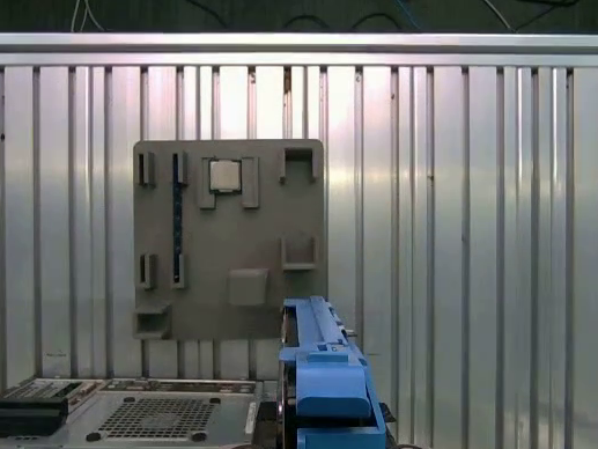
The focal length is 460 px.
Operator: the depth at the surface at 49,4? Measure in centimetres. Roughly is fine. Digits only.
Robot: 137
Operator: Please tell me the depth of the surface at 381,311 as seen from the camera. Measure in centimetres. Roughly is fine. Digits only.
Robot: 51
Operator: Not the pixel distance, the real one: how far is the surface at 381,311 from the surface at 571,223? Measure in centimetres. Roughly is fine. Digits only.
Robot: 24
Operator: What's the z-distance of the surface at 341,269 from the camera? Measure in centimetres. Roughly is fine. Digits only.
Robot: 51
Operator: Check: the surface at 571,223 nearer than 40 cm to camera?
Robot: No.
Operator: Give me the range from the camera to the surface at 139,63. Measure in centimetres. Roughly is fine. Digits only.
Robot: 51
